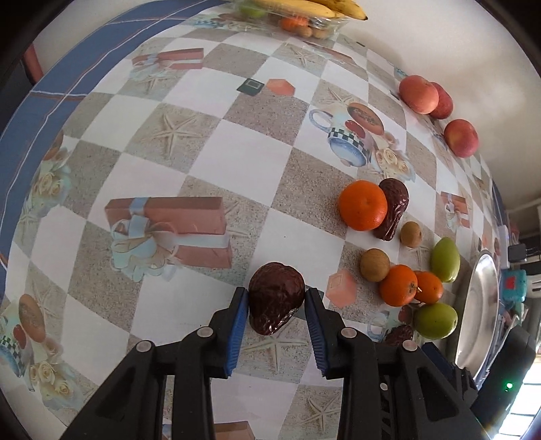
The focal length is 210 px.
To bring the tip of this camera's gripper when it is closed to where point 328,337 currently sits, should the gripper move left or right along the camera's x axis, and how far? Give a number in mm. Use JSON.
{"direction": "right", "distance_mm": 22}

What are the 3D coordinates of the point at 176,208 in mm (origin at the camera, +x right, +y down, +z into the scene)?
(-69, -21, 134)

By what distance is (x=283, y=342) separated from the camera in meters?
0.14

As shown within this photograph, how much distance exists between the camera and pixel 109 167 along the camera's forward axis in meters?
0.12

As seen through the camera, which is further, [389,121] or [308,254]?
[389,121]

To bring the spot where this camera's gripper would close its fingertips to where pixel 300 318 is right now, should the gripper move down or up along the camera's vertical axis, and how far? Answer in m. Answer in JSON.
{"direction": "down", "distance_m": 0.024}

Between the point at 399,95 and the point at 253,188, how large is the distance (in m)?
0.33

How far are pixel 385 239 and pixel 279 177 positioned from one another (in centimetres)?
10.5

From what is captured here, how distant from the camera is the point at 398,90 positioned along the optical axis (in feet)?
0.83

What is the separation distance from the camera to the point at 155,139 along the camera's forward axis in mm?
137

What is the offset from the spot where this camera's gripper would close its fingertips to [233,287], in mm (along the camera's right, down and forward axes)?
(-27, -2, 6)

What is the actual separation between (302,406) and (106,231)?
209mm

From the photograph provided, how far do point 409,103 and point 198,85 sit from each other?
32.1cm

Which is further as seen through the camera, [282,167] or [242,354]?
[282,167]

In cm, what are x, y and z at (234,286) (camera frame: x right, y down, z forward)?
(-2.7, 3.3, 13.7)

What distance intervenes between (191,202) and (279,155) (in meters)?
0.08

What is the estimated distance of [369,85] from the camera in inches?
8.60

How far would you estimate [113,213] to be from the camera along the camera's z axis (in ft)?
0.39

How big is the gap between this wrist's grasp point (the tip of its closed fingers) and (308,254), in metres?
0.04

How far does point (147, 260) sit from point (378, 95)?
0.34m

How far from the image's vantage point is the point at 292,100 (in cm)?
17.5

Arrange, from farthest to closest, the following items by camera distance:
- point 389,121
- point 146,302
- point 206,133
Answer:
point 389,121 > point 206,133 > point 146,302

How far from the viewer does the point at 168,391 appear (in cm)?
10.8

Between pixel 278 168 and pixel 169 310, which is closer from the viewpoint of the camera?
pixel 169 310

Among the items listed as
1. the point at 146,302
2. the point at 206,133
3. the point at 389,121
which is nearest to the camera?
the point at 146,302

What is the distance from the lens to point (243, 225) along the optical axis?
145mm

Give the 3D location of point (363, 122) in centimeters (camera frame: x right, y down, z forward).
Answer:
(10.4, -13.5, 19.8)
